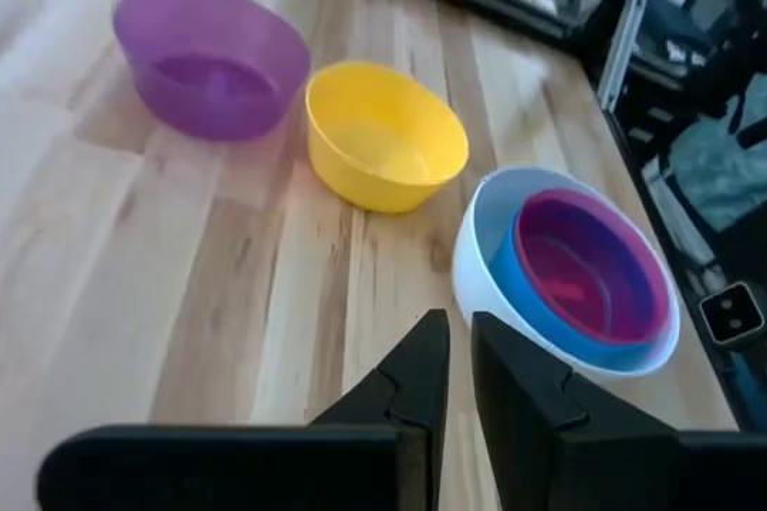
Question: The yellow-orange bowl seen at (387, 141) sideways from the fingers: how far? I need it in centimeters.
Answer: left 4.0

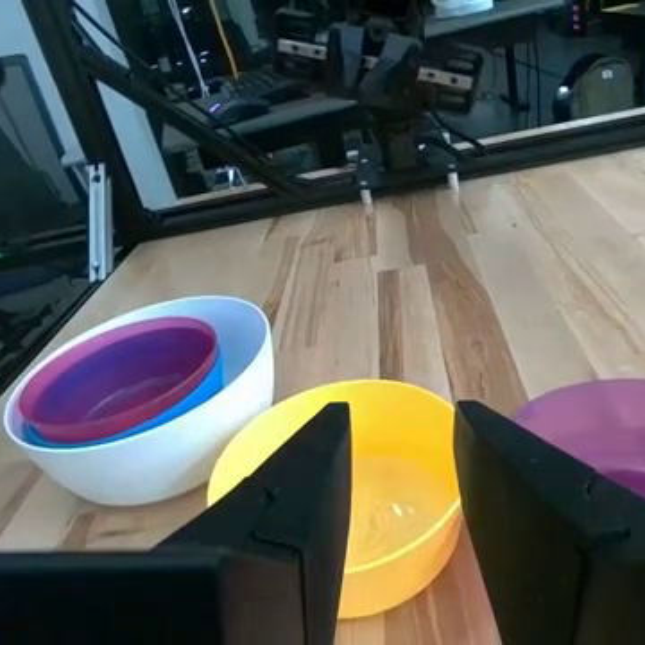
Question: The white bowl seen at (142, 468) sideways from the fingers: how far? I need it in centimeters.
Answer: left 11.9

